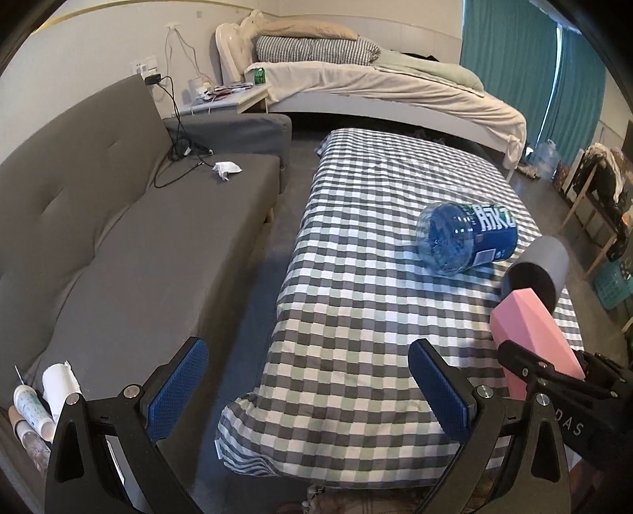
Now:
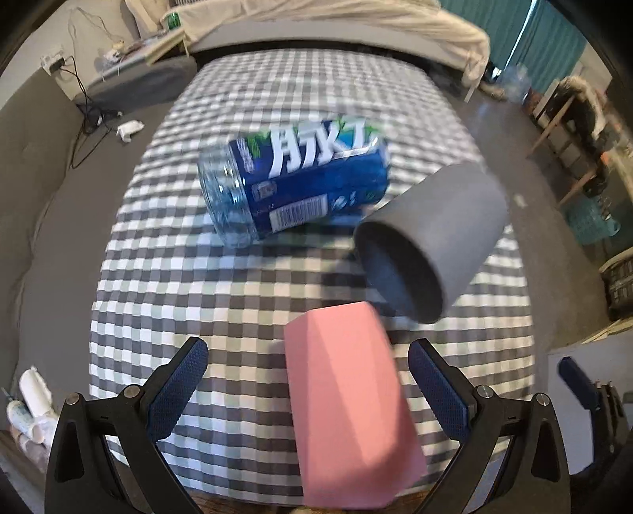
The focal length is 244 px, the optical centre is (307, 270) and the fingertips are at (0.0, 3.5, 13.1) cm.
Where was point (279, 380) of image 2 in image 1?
[472, 365]
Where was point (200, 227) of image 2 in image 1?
[402, 260]
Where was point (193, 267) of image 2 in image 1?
[405, 286]
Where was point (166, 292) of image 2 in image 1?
[386, 301]
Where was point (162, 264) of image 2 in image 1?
[377, 280]
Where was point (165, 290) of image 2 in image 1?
[384, 300]
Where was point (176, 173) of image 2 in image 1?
[366, 215]
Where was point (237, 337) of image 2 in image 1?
[445, 336]
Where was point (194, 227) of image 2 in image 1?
[396, 259]
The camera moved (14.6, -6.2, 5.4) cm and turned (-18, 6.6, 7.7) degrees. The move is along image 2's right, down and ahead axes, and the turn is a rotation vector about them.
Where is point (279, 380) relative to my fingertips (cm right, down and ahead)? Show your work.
Match in image 1: (472, 365)
Lens distortion: too large to triangulate
Depth ≈ 14.0 cm
Right of the camera ≈ -1.7 cm
Down from the camera ≈ 6.8 cm
From the fingertips = (right, down, depth) - fingertips = (-1.7, 6.8, 14.0) - (0.0, 3.5, 13.1) = (-1.7, 3.3, 0.9) cm
Between the fingers? no
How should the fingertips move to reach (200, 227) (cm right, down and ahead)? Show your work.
Match in image 1: (402, 260)
Lens distortion: too large to triangulate
Depth ≈ 17.4 cm
Right of the camera ≈ -8.3 cm
Down from the camera ≈ -3.3 cm
From the fingertips = (right, down, depth) - fingertips = (-8.3, -3.3, 17.4) - (0.0, 3.5, 13.1) = (-8.3, -6.8, 4.3) cm
Between the fingers? no
